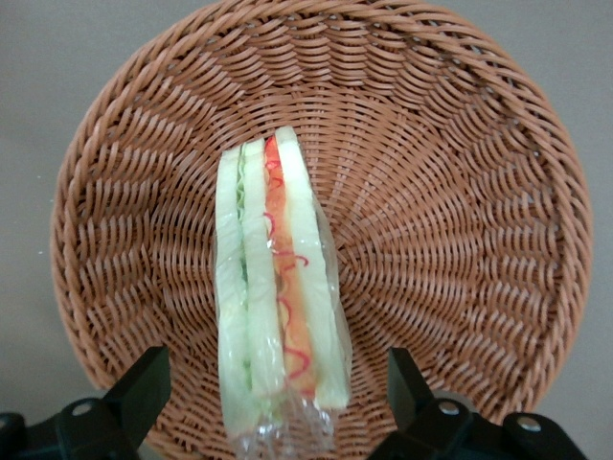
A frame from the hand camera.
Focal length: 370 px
Seen from the wrist camera, the plastic-wrapped triangular white-bread sandwich at (278, 298) sits off the gripper axis vertically, at 2.9 centimetres up.
